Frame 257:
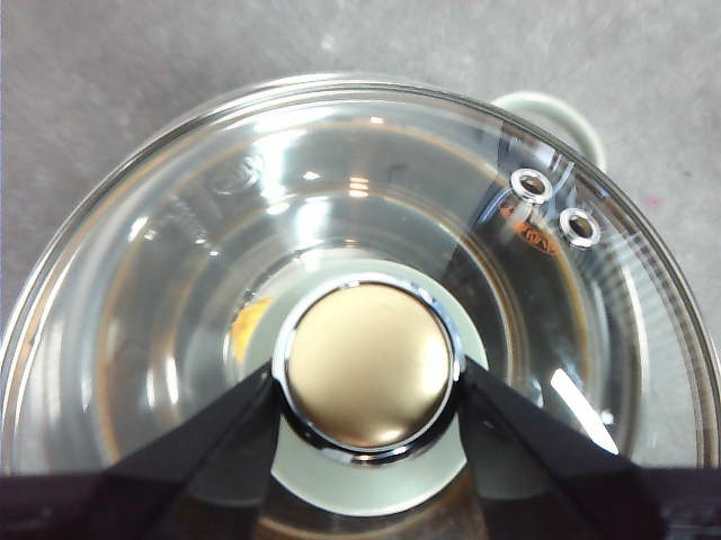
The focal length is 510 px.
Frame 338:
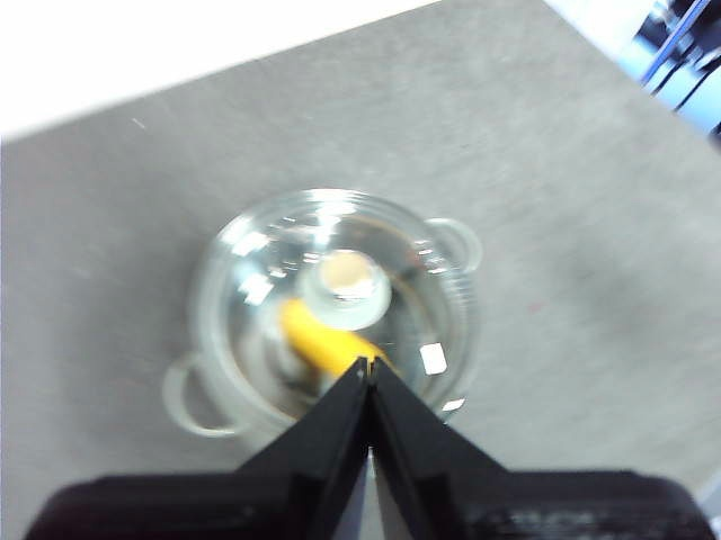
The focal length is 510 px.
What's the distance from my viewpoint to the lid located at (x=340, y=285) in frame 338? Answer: 383 mm
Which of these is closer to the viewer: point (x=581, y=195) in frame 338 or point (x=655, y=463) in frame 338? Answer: point (x=655, y=463) in frame 338
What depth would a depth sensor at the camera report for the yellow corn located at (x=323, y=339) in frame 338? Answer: 478 mm
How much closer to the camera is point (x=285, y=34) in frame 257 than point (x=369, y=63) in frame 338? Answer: 417 mm
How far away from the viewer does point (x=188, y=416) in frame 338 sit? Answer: 505 mm
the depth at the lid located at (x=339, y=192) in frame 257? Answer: 182 mm
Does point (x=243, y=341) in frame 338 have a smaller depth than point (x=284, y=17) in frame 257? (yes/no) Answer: no
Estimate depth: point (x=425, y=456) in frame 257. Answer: 121 mm
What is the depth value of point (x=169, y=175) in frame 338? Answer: 647 mm
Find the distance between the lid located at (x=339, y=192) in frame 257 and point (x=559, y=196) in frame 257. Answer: 75 mm
